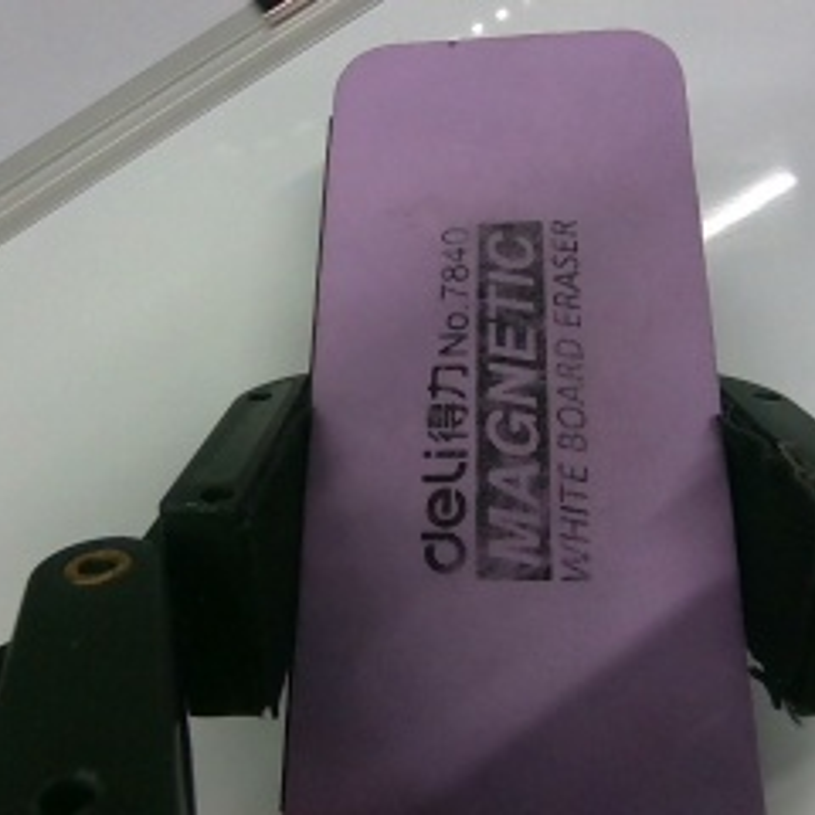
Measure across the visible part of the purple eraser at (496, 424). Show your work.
Actual span: about 4.5 cm
Opposite edges: (314, 424), (714, 424)
Span in pixels = 714 - 314 = 400 px
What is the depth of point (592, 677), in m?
0.074
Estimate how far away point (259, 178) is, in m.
0.144
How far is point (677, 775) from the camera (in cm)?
7.2
